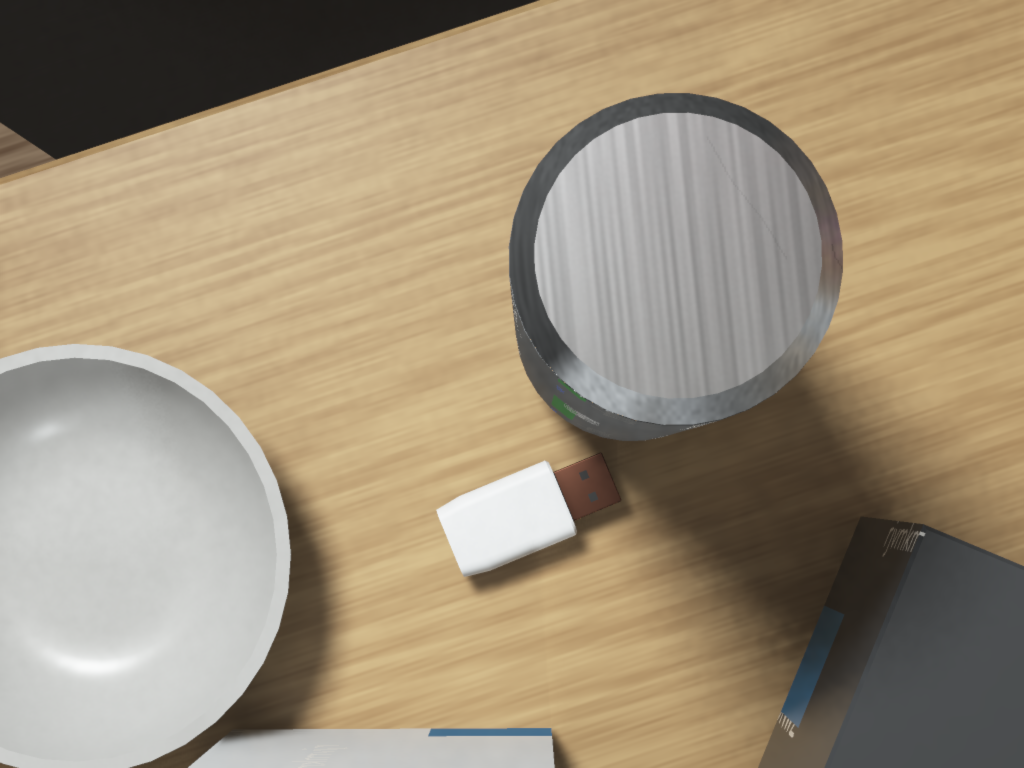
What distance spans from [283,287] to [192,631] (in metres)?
0.082

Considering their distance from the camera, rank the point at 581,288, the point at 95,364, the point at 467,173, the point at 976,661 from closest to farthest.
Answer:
the point at 581,288 < the point at 976,661 < the point at 95,364 < the point at 467,173

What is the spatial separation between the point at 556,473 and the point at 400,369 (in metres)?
0.044

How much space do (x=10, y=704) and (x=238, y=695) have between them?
0.054 m

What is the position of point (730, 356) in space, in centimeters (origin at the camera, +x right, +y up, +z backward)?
(3.4, 0.4, -27.6)

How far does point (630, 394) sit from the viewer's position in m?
0.277

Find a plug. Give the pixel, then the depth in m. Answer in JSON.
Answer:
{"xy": [524, 512], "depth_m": 0.399}

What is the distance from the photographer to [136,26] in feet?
3.351

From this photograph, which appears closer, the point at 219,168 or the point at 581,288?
the point at 581,288

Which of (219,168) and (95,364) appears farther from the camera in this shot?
(219,168)

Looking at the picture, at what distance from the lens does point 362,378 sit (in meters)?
0.411

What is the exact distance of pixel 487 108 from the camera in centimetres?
41.4

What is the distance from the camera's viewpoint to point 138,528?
1.332 ft

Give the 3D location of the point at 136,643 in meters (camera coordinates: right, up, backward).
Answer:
(-0.086, -0.059, -0.405)

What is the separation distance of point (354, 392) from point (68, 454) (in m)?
0.067

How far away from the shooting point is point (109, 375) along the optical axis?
393mm

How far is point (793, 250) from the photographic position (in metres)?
0.277

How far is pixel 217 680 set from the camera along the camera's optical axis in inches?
15.33
